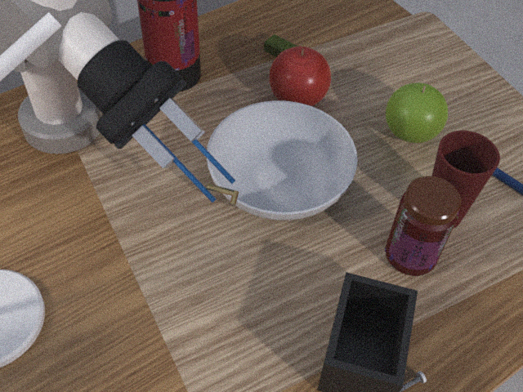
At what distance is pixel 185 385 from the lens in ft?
2.109

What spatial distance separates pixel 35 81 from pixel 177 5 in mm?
195

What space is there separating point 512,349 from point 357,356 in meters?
0.167

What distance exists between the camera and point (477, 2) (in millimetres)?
2220

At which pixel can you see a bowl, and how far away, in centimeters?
(283, 159), 82.5 centimeters

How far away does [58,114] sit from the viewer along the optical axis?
79.7 centimetres

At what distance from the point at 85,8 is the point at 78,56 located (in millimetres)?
51

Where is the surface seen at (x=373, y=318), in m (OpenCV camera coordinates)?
(0.120, 0.133, 0.691)

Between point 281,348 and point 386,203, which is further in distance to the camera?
point 386,203

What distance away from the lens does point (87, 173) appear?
807 mm

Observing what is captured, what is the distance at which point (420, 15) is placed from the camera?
1.024m

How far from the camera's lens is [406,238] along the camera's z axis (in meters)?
0.678

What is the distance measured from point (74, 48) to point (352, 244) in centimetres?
37.5

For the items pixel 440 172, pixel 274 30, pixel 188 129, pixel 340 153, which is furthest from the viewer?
pixel 274 30

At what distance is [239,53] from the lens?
37.63 inches

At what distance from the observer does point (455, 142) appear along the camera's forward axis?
721 millimetres

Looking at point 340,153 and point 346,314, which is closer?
point 346,314

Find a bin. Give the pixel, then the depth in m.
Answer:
[368,337], 0.677 m

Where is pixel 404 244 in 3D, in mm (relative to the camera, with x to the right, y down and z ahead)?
(154, 52, 686)
